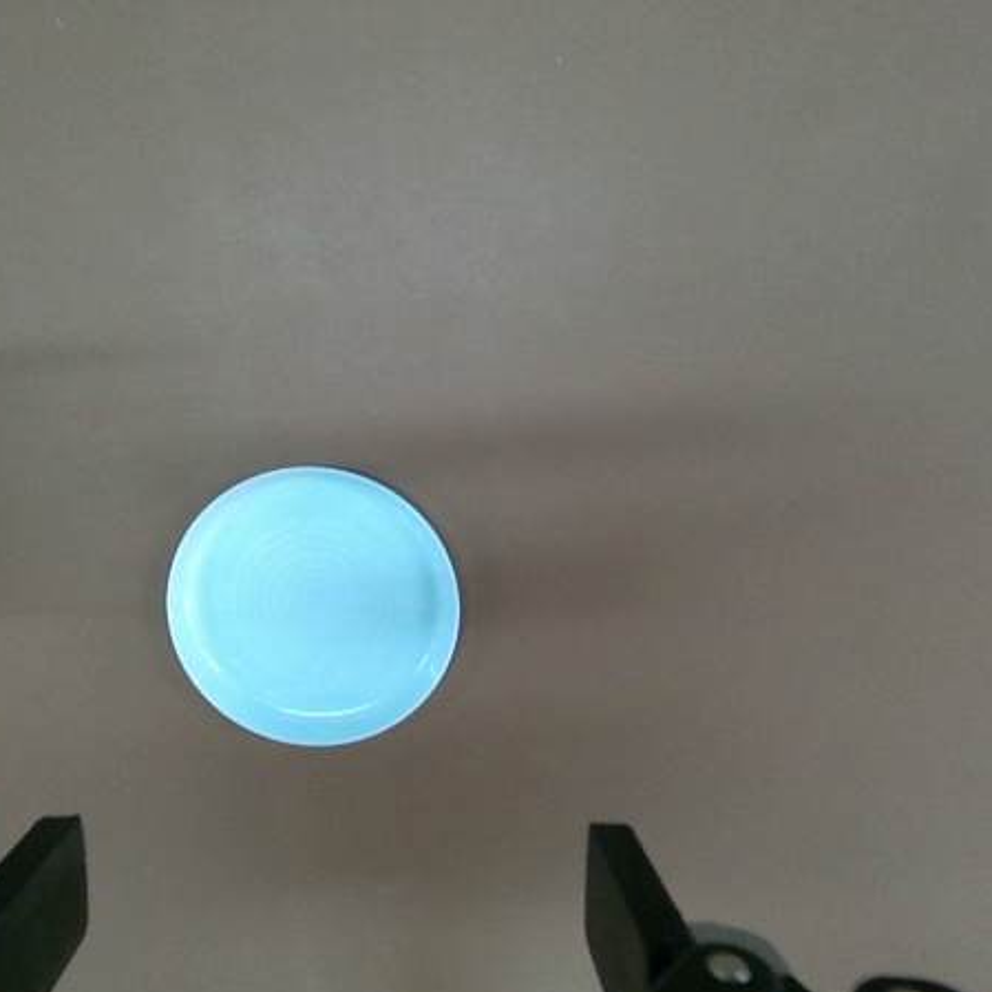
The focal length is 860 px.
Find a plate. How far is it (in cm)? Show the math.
Pixel: (314, 591)
Edge pixels: (169, 606), (458, 606)
Size in pixels = 458 - 169 = 289 px
Real size ≈ 18.7 cm
Distance = focal length * real size / size in pixels = 860 * 18.7 / 289 = 55.6 cm
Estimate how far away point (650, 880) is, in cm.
12.5
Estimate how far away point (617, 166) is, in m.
0.49
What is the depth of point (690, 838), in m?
0.59
